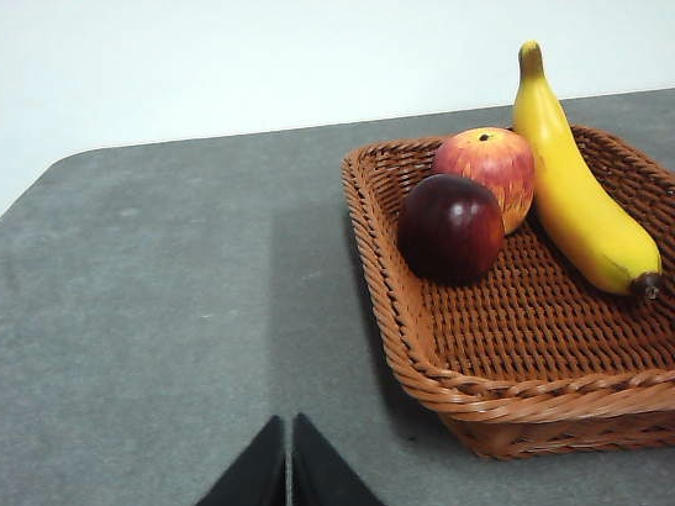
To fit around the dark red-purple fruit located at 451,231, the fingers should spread 0.061 metres.
